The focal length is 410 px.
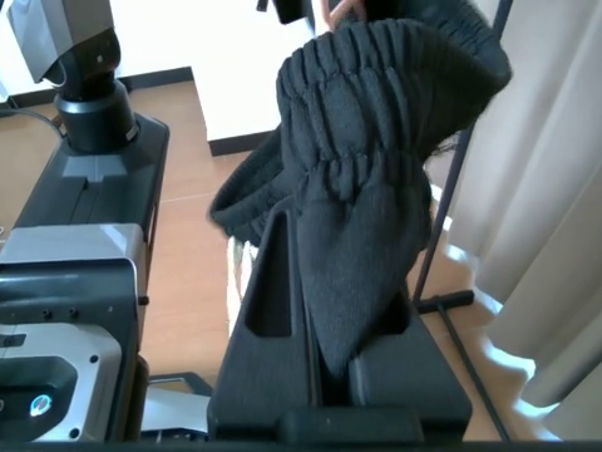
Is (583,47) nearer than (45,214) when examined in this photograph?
No

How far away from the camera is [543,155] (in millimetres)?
914

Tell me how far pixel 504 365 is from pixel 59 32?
1.308 metres

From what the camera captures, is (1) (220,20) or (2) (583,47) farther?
(1) (220,20)

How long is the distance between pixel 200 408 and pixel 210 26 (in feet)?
4.671

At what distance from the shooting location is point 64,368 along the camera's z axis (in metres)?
0.342

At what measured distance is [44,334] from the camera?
36.0 cm

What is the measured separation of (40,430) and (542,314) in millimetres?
1082

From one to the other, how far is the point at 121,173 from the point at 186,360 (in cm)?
89.2

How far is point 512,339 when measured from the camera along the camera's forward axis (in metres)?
1.145

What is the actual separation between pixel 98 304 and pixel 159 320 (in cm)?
100.2

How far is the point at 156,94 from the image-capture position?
243.1cm

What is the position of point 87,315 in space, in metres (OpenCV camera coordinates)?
(-0.212, 0.089, 0.389)

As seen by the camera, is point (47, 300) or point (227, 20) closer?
point (47, 300)

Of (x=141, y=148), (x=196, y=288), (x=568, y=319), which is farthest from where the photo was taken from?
(x=196, y=288)

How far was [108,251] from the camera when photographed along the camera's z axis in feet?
1.349

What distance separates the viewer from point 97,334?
14.50 inches

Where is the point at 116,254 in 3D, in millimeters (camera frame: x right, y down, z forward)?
(-193, 29, 411)

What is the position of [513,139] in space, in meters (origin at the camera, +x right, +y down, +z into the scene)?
(0.544, -0.221, 1.054)

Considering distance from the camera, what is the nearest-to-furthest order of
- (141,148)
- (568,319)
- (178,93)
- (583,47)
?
(141,148), (583,47), (568,319), (178,93)

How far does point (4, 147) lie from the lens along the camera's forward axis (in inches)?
85.18

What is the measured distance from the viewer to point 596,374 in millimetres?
823

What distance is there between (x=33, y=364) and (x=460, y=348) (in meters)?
1.166
